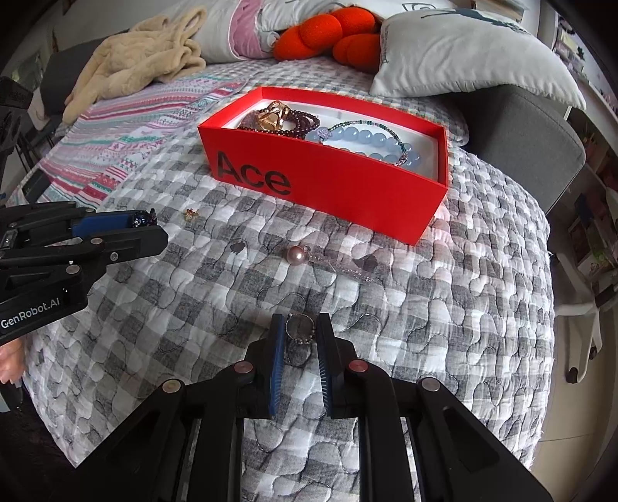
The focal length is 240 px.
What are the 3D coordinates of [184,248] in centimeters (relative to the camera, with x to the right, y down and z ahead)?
(-8.5, -0.9, 15.7)

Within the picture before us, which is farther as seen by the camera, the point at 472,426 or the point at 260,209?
the point at 260,209

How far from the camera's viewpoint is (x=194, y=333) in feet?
0.41

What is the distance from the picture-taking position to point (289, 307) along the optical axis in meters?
0.14

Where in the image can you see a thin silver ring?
[299,328]

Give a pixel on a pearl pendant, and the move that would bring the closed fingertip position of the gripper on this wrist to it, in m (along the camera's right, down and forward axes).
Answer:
(295, 253), offset (-0.005, -0.041, 0.016)

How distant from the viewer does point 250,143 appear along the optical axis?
14.6cm

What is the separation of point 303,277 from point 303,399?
0.236 feet

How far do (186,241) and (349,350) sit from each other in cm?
13.6

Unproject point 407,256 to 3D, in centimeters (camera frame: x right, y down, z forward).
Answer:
(7.2, -0.3, 15.2)

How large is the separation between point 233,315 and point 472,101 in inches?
20.43

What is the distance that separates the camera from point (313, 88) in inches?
13.78

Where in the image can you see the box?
(347,181)

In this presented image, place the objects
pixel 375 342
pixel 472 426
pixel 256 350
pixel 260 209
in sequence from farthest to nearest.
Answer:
pixel 260 209, pixel 375 342, pixel 256 350, pixel 472 426

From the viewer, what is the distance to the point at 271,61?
0.61 m

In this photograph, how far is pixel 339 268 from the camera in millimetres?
148

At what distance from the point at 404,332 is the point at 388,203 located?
0.08m

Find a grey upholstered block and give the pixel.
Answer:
[521,142]

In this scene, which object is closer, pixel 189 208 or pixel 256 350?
pixel 256 350

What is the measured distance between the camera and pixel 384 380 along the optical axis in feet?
0.22

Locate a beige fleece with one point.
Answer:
(142, 65)

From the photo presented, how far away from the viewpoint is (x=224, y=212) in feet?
0.57
